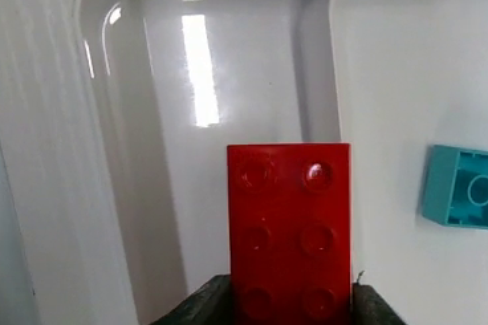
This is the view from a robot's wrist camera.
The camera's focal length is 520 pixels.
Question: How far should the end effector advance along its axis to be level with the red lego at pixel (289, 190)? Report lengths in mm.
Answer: It's 14 mm.

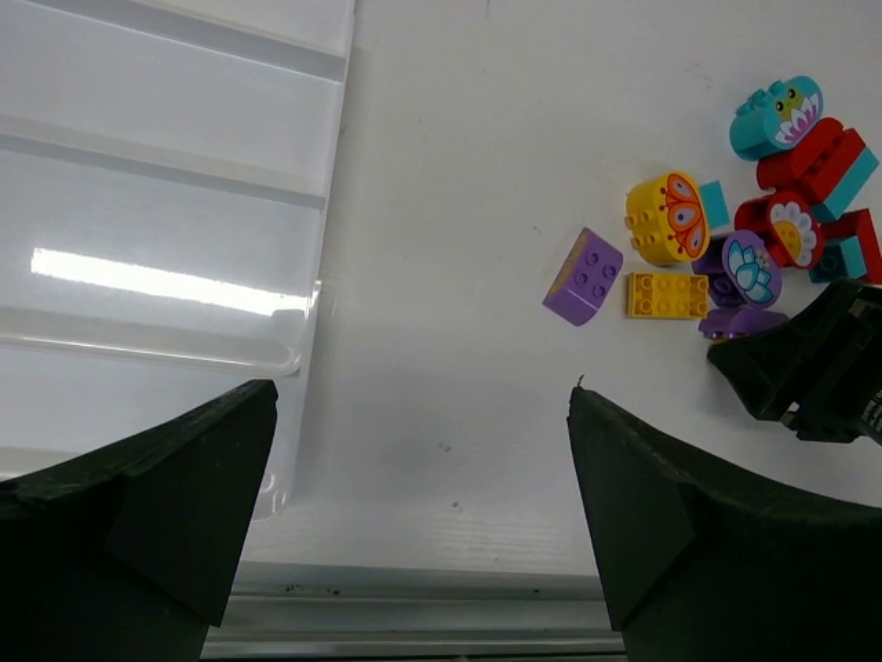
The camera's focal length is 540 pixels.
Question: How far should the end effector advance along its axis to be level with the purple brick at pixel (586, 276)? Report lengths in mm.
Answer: It's 179 mm.

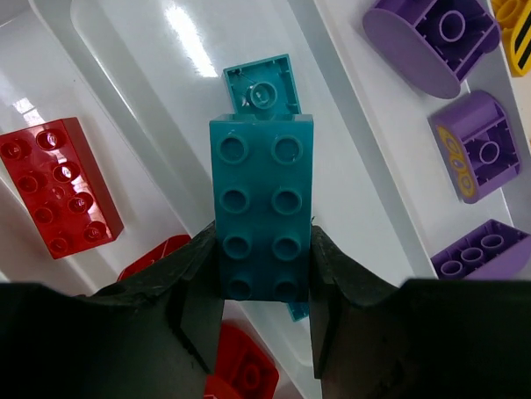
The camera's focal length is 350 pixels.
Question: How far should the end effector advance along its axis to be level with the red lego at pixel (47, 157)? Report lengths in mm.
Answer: It's 29 mm.

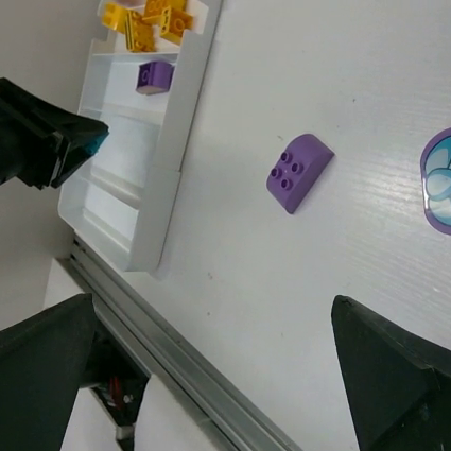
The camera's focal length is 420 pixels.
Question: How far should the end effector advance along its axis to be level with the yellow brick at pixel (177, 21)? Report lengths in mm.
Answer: It's 433 mm.

